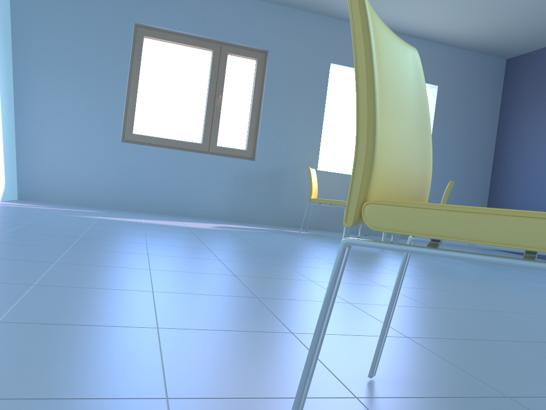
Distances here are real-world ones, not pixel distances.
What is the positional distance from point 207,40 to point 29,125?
2.06 metres

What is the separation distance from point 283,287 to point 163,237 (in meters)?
1.38

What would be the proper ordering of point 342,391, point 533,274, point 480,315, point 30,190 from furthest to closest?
point 30,190 → point 533,274 → point 480,315 → point 342,391

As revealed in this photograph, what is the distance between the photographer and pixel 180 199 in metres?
5.18

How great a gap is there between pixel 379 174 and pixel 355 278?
169cm

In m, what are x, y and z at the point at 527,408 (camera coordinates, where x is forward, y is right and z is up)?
(0.95, 0.51, -0.41)

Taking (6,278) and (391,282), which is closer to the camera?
(6,278)

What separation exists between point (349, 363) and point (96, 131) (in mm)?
4464

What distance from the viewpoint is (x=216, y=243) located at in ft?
10.1

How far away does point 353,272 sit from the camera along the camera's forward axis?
253cm

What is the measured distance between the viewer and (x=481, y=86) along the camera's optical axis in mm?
6161

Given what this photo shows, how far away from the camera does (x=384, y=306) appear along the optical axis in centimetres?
175

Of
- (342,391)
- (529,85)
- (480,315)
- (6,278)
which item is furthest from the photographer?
(529,85)

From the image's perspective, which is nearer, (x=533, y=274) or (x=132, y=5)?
(x=533, y=274)

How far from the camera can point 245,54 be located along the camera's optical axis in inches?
210

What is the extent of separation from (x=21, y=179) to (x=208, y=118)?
201 centimetres

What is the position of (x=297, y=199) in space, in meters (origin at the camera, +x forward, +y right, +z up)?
(5.55, 0.29, 0.06)

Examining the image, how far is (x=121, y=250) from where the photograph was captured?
2.32 metres

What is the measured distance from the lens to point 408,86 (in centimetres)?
87

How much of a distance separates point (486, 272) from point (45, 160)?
4175 mm

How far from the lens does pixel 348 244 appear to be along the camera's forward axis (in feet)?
2.18

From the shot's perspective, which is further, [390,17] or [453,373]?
[390,17]

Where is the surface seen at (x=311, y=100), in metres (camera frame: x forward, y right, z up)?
(5.53, 0.45, 1.23)
